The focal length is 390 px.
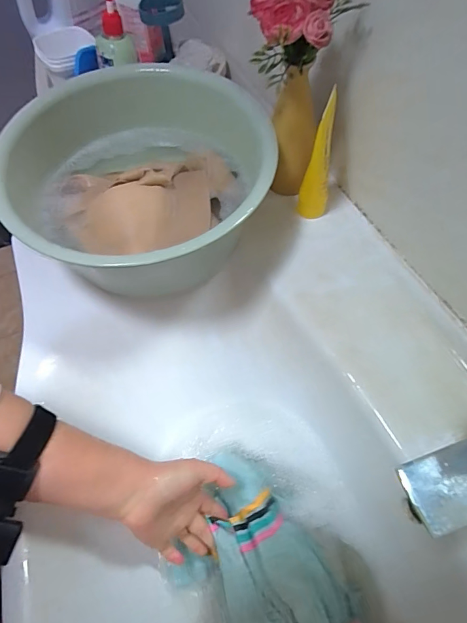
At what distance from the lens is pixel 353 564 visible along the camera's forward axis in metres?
0.428

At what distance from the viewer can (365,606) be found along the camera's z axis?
1.347ft

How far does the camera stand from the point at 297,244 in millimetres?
519

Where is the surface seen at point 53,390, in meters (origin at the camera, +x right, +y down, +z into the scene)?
(-0.211, 0.092, 0.453)

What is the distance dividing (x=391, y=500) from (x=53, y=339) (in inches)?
16.68

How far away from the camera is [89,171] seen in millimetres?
521

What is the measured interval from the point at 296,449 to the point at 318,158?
0.349 m

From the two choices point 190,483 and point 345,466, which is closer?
point 190,483

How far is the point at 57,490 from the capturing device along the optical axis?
307mm

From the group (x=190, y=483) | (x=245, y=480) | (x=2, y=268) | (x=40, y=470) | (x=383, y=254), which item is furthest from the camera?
(x=2, y=268)

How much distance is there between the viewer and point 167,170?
518 mm

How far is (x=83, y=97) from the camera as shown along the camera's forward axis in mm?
484

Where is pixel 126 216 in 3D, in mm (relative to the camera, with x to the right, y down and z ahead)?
(-130, -115, 475)

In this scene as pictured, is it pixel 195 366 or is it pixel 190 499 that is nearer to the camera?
pixel 190 499

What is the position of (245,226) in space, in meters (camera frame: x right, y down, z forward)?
(0.015, -0.106, 0.490)

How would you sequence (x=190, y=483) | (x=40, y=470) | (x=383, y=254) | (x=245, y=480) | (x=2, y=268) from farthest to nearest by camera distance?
1. (x=2, y=268)
2. (x=383, y=254)
3. (x=245, y=480)
4. (x=190, y=483)
5. (x=40, y=470)

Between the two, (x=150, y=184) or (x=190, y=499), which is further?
(x=150, y=184)

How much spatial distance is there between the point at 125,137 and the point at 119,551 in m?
0.516

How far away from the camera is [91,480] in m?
0.318

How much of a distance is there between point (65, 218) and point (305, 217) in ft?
1.013

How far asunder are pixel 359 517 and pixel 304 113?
18.72 inches

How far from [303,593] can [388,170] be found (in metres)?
0.468

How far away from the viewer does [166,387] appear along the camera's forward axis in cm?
49.7
